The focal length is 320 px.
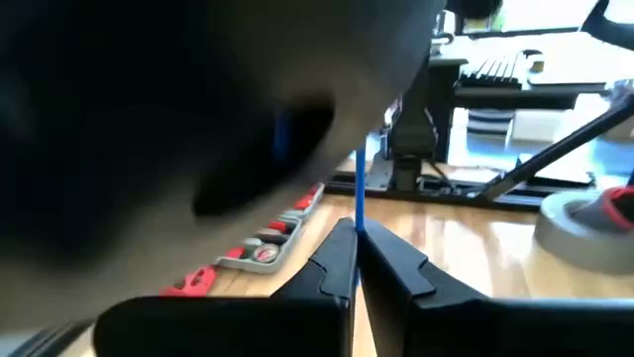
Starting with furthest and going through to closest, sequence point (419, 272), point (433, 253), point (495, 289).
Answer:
point (433, 253) → point (495, 289) → point (419, 272)

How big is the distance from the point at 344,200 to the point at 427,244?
0.160m

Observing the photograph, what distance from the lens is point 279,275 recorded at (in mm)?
411

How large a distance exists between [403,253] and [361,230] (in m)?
0.019

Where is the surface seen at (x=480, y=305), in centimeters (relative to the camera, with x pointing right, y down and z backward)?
(1.8, 1.4, -3.6)

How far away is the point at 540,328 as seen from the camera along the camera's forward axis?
3.4cm

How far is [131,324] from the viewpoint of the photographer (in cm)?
3.5

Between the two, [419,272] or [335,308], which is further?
[419,272]

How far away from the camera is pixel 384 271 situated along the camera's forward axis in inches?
2.76

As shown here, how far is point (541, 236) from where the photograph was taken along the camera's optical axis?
1.370 feet

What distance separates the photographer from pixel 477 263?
0.401 meters

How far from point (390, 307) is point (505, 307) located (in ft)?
0.115

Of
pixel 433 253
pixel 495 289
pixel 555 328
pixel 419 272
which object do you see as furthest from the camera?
pixel 433 253

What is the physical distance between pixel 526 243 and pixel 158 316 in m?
0.493

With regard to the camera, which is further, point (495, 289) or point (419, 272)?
point (495, 289)

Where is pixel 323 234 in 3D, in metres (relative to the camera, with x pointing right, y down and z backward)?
(0.005, 0.078, -0.472)

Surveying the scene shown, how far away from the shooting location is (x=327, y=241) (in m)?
0.085

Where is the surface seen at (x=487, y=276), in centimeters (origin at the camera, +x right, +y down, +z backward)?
(20.3, 11.4, -38.4)

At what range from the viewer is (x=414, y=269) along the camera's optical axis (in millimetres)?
68

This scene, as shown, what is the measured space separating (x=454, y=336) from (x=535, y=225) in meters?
0.487

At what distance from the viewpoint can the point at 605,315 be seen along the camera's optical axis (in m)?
0.033
